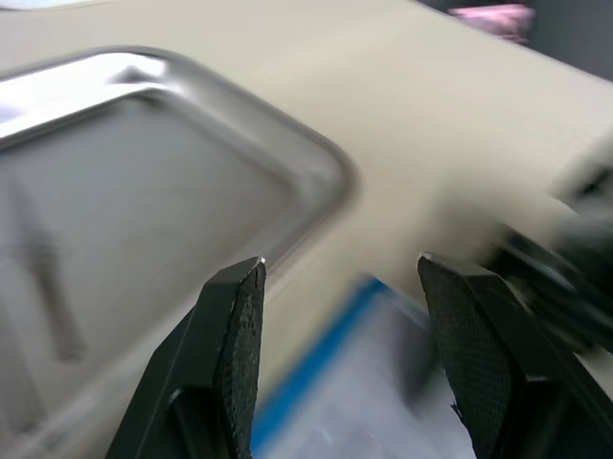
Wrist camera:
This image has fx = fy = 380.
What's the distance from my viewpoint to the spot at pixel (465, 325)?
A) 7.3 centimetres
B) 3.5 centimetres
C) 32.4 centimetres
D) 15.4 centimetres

A

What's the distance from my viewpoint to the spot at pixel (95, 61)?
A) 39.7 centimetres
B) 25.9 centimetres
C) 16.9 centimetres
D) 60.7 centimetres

B

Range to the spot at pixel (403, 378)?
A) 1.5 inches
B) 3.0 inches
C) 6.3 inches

C

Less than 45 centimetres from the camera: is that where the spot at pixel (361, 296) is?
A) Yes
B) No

A

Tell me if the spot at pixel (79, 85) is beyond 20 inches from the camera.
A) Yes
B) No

B

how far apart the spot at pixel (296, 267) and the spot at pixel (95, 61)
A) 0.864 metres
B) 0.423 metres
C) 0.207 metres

C

